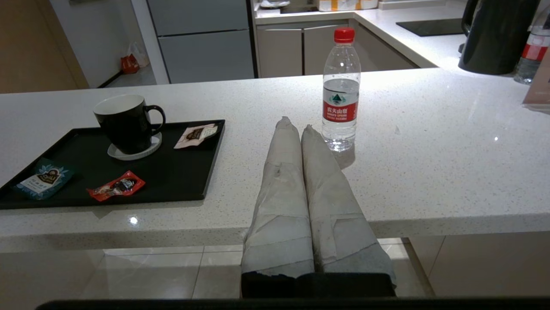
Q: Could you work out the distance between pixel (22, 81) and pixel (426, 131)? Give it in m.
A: Around 2.57 m
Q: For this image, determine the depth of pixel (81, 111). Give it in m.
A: Around 0.74 m
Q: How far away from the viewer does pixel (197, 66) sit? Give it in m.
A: Around 1.89 m
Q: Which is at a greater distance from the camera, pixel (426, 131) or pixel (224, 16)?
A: Pixel (224, 16)
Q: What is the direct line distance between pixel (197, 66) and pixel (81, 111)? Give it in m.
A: Around 1.24 m
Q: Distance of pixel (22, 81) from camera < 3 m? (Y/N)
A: Y
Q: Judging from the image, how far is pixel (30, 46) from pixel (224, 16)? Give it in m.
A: Around 1.54 m
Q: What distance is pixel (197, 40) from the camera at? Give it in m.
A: Around 1.79 m
